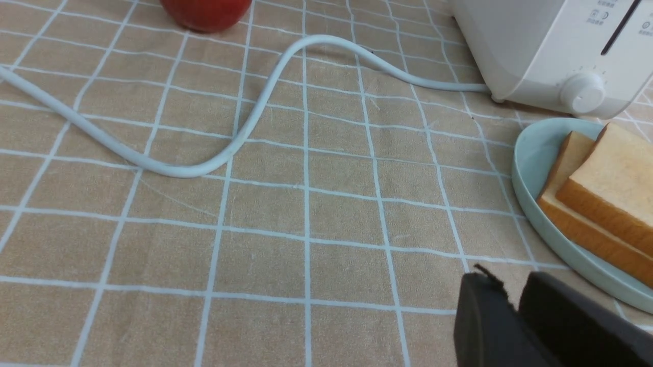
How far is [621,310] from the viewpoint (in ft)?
0.970

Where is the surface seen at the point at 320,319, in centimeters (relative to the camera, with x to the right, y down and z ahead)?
(-0.5, 6.6, 23.2)

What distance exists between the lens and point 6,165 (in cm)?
23.5

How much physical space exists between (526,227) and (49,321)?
11.55 inches

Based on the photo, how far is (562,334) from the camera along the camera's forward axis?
9.4 cm

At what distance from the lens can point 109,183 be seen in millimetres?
249

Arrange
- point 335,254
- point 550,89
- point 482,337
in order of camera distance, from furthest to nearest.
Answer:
point 550,89
point 335,254
point 482,337

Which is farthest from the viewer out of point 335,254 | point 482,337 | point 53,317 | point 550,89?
point 550,89

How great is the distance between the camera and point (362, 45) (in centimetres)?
44.9

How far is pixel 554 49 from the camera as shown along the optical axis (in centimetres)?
36.7

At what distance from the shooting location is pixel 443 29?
538mm

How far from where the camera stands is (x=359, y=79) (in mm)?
398

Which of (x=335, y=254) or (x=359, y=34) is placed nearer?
(x=335, y=254)

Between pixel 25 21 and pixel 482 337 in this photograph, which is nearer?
pixel 482 337

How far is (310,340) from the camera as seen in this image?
0.733ft

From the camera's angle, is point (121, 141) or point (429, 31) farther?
point (429, 31)

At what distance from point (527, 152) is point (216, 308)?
26.9cm

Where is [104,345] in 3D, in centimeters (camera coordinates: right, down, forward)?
(-9.4, 6.5, 19.3)

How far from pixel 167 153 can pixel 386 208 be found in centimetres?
14.1

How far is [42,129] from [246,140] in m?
0.115

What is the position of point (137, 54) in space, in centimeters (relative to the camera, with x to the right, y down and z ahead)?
(-13.9, -9.7, 33.3)

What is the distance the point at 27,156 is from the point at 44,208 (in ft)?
0.127

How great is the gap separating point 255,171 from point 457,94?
23.3 cm
